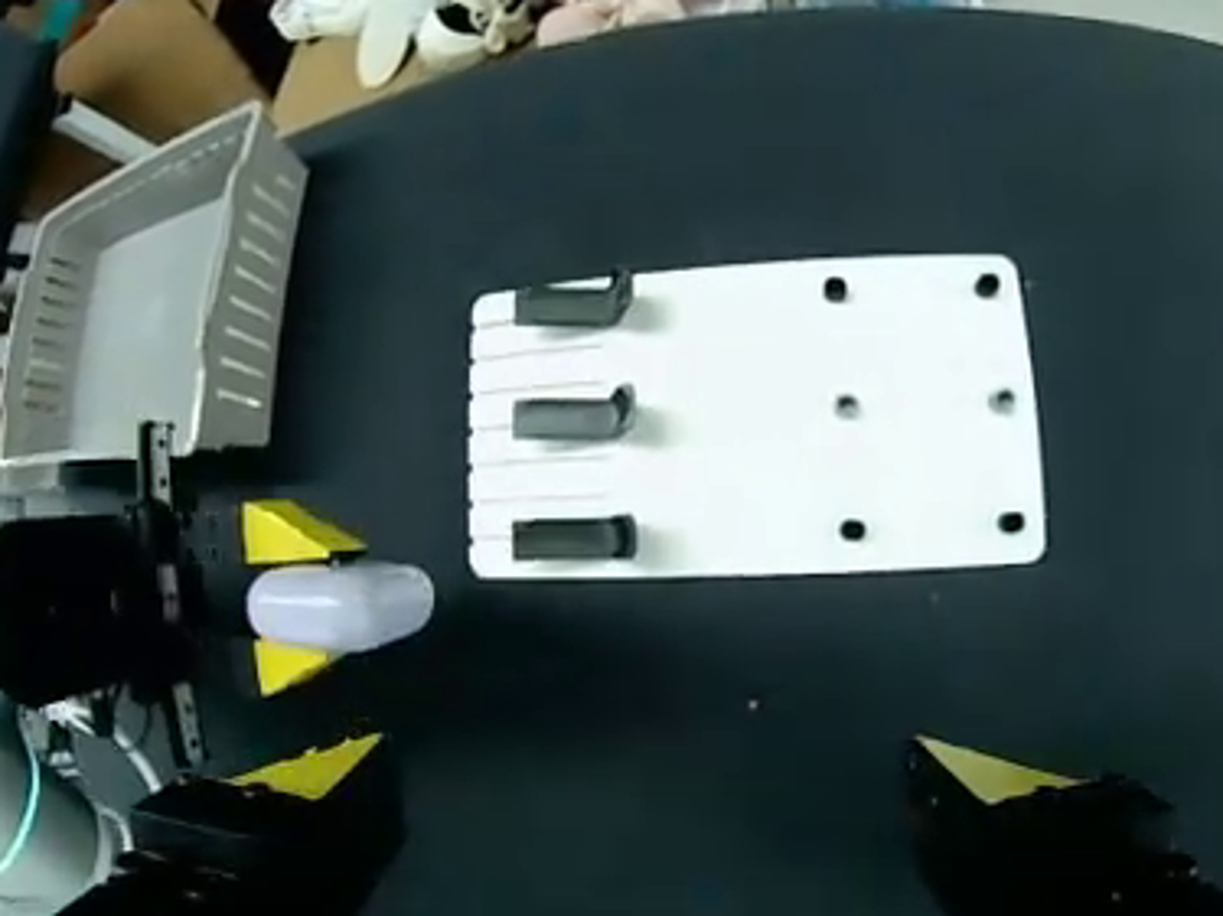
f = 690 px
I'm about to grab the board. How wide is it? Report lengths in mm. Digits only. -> 159
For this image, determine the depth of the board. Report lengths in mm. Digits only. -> 320
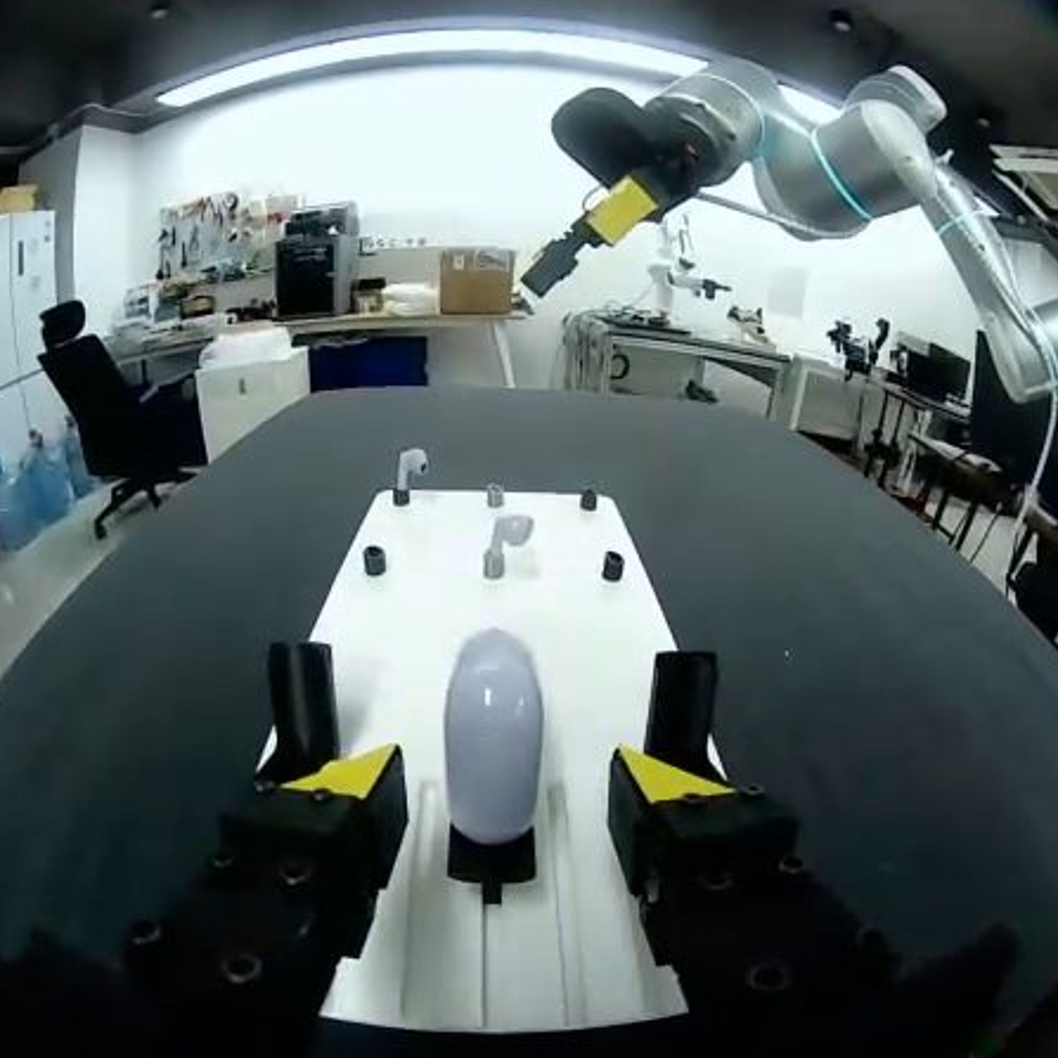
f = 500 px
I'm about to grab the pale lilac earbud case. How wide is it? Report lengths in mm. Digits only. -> 22
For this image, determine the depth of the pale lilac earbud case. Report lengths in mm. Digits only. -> 105
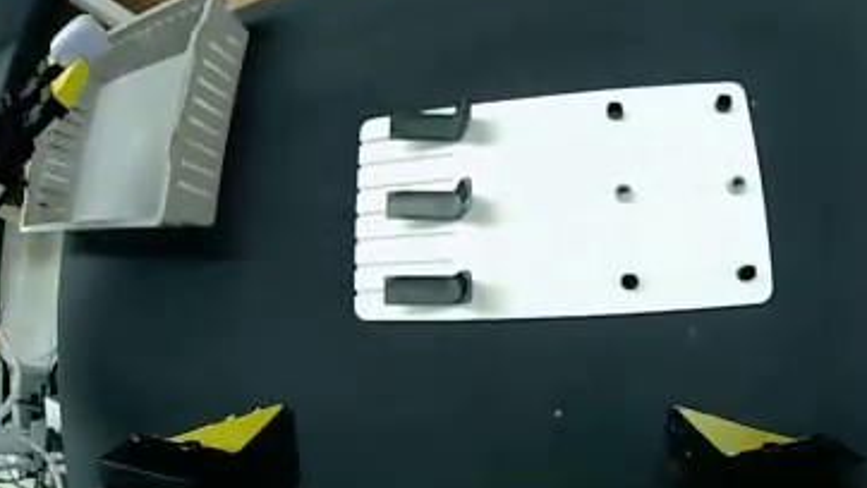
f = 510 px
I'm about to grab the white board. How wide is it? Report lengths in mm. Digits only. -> 159
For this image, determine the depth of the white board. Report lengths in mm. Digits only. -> 327
